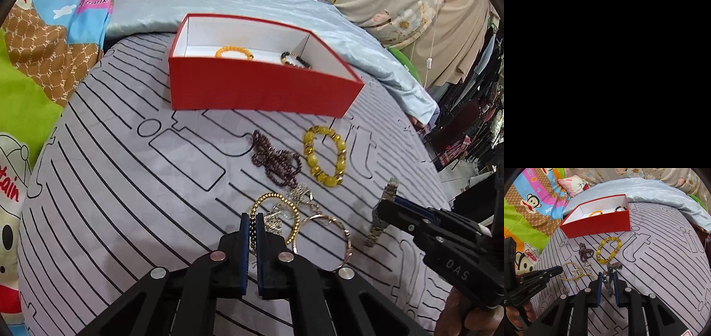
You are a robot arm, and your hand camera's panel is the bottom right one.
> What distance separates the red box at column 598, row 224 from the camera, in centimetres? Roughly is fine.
about 21 cm
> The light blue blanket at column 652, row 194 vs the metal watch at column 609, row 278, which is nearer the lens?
the metal watch
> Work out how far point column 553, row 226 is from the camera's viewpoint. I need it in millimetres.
about 434 mm
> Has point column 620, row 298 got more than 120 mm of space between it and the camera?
no
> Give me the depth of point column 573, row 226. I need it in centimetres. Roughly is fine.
about 23 cm
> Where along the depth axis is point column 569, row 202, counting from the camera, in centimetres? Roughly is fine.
about 55 cm
